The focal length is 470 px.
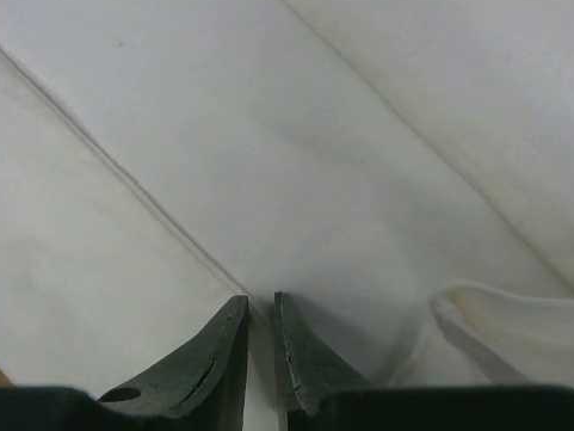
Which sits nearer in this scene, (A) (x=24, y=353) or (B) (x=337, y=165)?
(B) (x=337, y=165)

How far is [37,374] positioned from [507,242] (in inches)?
6.91

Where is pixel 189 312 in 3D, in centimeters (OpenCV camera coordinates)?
(-3.4, 3.4, 16.2)

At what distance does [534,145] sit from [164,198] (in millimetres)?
114

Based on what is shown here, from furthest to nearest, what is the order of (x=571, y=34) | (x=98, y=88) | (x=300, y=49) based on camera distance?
(x=98, y=88) → (x=300, y=49) → (x=571, y=34)

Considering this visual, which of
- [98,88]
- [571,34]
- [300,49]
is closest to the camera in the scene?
[571,34]

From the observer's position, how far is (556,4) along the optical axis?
124mm

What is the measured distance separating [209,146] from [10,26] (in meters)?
0.092

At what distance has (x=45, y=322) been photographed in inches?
7.01

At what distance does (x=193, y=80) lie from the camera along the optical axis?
15.5 cm

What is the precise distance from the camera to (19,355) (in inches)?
7.13

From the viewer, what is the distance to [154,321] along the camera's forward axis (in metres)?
0.166

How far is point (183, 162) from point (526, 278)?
0.364 feet

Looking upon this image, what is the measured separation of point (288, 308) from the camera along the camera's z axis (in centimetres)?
12.6

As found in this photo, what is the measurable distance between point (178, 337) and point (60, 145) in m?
0.083

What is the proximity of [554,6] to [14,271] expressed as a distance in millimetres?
202

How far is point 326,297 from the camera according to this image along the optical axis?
14.8 centimetres

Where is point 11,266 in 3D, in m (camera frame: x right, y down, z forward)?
(-0.111, 0.020, 0.184)

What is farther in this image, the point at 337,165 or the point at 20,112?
the point at 20,112

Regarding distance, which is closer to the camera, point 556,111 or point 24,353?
point 556,111

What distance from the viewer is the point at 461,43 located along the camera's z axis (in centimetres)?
13.1

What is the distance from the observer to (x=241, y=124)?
152mm

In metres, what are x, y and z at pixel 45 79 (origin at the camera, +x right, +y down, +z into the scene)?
(-0.088, -0.050, 0.172)
